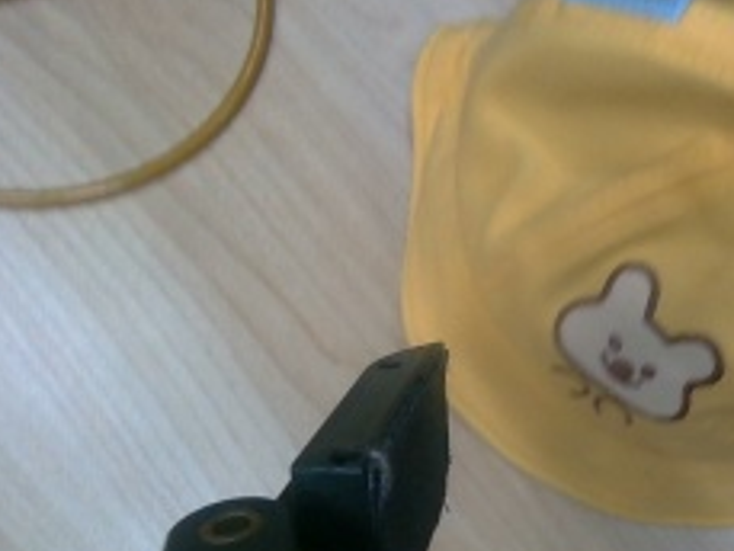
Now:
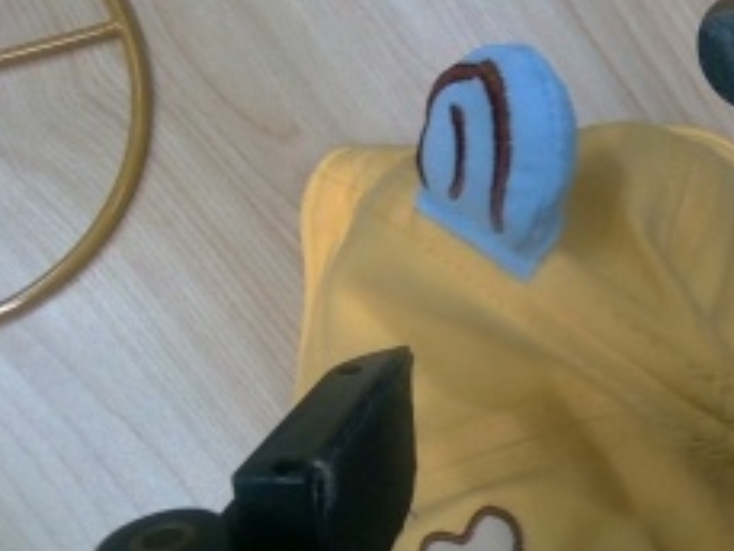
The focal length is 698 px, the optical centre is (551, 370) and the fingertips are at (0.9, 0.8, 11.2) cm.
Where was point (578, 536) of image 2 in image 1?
[712, 271]
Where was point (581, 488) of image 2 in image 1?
[712, 230]
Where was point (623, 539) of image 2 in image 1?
out of view
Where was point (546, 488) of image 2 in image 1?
[680, 235]
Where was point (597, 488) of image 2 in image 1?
[727, 227]
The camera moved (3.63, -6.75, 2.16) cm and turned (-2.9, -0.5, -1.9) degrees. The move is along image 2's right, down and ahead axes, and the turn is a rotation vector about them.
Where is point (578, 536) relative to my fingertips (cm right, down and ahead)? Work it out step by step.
In image 1: (712, 271)
Lens distortion: small
Without the rotation = (712, 271) rotated by (2.9, 0.5, 1.9) degrees = (724, 240)
Shift in y = 240 - 536 = -296 px
Pixels from centre = 240 - 370 = -130 px
Depth = (focal length * move down - pixels from centre * move ahead) / shift = (698 * (-6.75) - (-130) * 2.16) / (-296) = (-4711.5 - (-280.8)) / (-296) = -4430.7 / (-296) = 15.0 cm
Right of the camera = (x - centre x) * depth / focal length = (578 - 551) * 15.0 / 698 = 0.6 cm
Down from the camera = (y - centre y) * depth / focal length = (536 - 370) * 15.0 / 698 = 3.6 cm
Offset = (right, down, depth) - fingertips = (0.6, 3.6, 15.0) - (0.9, 0.8, 11.2) = (-0.3, 2.8, 3.8) cm
Would closing now pinch that exact spot? no
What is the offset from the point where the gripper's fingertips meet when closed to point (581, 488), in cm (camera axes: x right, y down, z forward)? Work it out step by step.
In image 1: (712, 230)
Lens distortion: small
Without the rotation = (712, 230) rotated by (2.9, 0.5, 1.9) degrees = (726, 198)
Shift in y = 198 - 488 = -290 px
Pixels from centre = 198 - 370 = -172 px
Depth = (focal length * move down - pixels from centre * move ahead) / shift = (698 * (-6.75) - (-172) * 2.16) / (-290) = (-4711.5 - (-371.52)) / (-290) = -4339.98 / (-290) = 15.0 cm
Right of the camera = (x - centre x) * depth / focal length = (581 - 551) * 15.0 / 698 = 0.6 cm
Down from the camera = (y - centre y) * depth / focal length = (488 - 370) * 15.0 / 698 = 2.5 cm
Offset = (right, down, depth) - fingertips = (0.6, 2.5, 15.0) - (0.9, 0.8, 11.2) = (-0.3, 1.7, 3.8) cm
Would closing now pinch that exact spot? no
